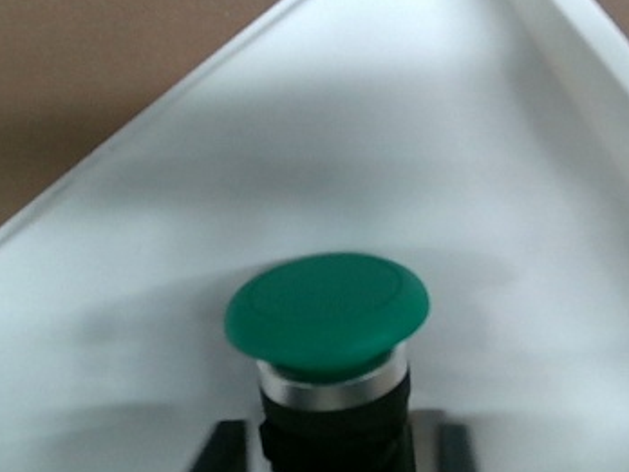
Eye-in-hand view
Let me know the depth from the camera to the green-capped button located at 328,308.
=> roughly 5.4 in
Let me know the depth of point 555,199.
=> roughly 5.7 in
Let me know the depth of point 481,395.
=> roughly 6.6 in
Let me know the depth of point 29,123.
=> roughly 9.0 in
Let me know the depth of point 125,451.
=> roughly 7.2 in
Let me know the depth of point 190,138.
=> roughly 5.9 in
